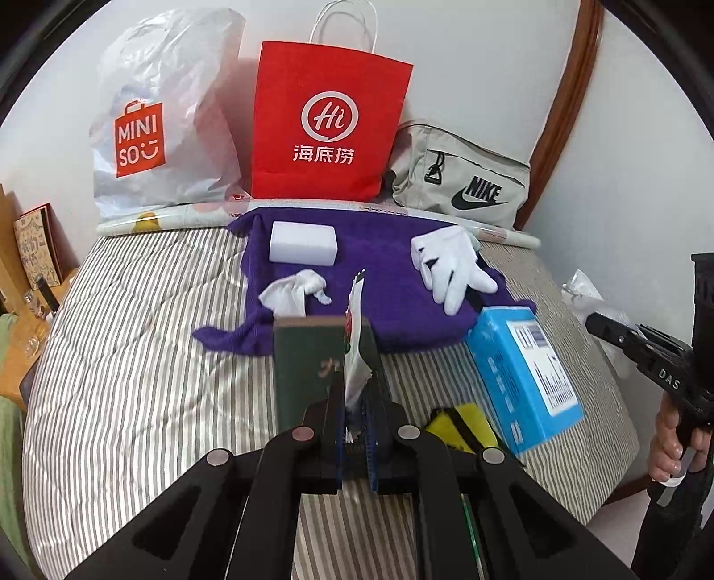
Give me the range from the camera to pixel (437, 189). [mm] Approx. 447 mm
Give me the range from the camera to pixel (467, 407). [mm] Approx. 223 mm
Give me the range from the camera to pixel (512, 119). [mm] Approx. 478 mm
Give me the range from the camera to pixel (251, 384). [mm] Approx. 227 mm
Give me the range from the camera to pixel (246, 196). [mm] Approx. 407 mm
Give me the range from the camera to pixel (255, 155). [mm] Approx. 360 mm
